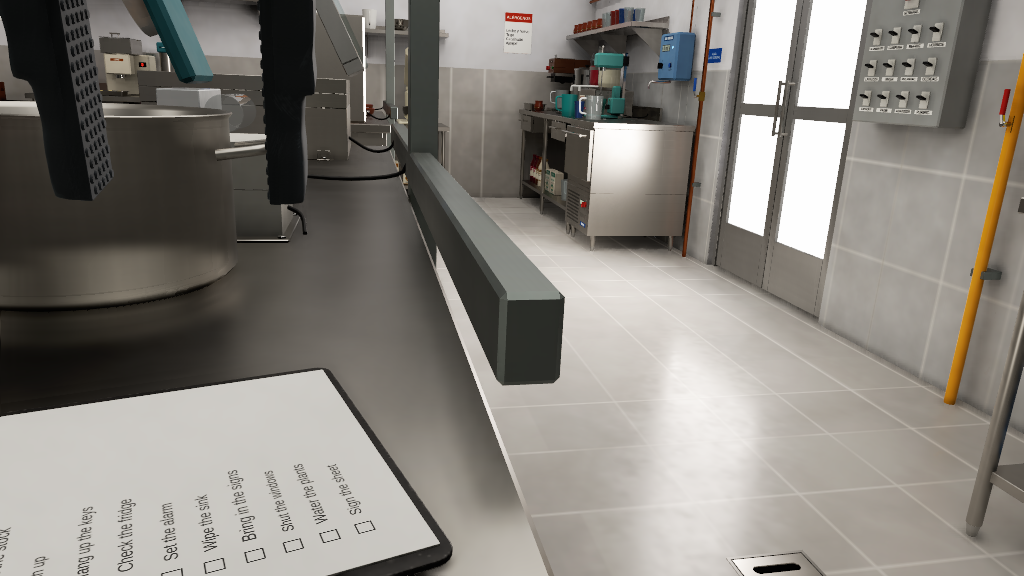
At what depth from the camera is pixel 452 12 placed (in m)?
6.692

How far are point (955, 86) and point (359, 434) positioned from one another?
9.735ft

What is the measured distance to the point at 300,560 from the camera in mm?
289

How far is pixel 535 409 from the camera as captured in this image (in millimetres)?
2494

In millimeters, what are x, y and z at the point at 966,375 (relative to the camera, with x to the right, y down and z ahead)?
(1756, 338, 2703)

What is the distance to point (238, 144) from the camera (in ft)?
2.373

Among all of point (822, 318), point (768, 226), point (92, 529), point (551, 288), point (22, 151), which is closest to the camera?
point (92, 529)

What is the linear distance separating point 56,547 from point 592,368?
2657 millimetres

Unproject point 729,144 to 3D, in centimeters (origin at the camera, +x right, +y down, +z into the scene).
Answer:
(140.1, -92.4, 450.6)

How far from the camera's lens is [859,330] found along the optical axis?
328.8 cm

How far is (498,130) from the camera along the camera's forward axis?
708.5 centimetres

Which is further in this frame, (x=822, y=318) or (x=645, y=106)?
(x=645, y=106)

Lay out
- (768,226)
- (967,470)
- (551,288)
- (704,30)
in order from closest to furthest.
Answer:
(551,288), (967,470), (768,226), (704,30)

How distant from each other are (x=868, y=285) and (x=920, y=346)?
0.399 meters

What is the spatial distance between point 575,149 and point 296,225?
14.020ft

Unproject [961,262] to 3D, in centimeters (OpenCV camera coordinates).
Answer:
(174.7, -9.9, 271.8)

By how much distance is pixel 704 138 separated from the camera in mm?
4761

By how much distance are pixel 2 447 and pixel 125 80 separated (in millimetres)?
6758

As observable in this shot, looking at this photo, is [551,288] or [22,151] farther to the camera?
[22,151]

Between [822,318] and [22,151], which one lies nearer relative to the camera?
[22,151]

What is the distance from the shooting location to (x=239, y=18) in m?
6.346

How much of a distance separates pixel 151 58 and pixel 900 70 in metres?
5.882

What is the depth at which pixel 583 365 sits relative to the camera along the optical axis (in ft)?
9.559
